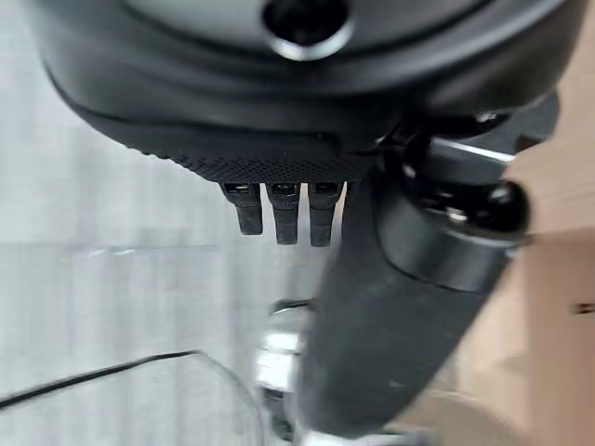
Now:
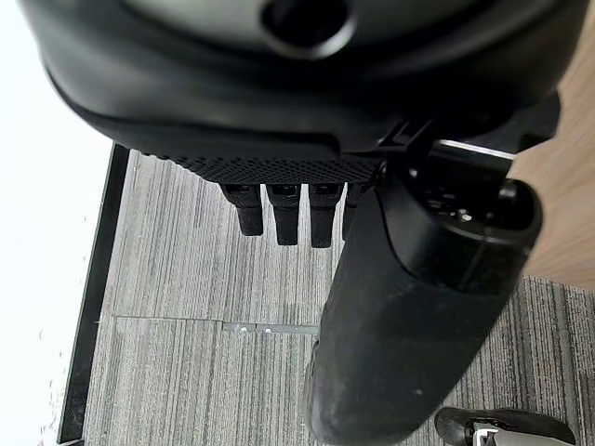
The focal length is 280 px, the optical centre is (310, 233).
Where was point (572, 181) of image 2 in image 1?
hidden
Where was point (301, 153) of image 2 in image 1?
on the gripper
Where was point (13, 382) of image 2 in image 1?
out of view
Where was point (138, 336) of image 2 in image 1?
out of view
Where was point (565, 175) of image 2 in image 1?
hidden
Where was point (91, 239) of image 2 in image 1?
out of view
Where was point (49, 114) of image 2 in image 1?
out of view
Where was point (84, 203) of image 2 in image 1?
out of view
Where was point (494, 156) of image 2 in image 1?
on the gripper
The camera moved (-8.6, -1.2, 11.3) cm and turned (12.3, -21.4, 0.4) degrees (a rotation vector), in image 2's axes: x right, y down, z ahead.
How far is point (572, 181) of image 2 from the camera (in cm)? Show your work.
In image 1: hidden, so can't triangulate
Depth ≈ 18.8 cm
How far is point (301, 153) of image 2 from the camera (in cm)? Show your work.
In image 1: it moves with the camera, so can't triangulate
Depth ≈ 6.8 cm
